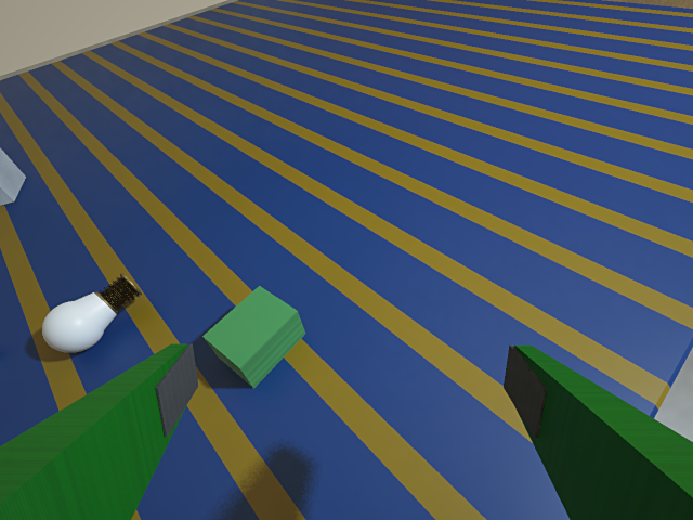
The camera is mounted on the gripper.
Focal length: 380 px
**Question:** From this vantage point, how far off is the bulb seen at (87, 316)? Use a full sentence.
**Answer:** Looking through the camera, the bulb seen at (87, 316) is about 19.5 centimetres away.

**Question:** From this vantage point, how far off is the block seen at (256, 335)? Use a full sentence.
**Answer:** Looking through the camera, the block seen at (256, 335) is about 17.5 centimetres away.

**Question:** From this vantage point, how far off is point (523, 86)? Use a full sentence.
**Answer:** Looking through the camera, point (523, 86) is about 35.4 centimetres away.

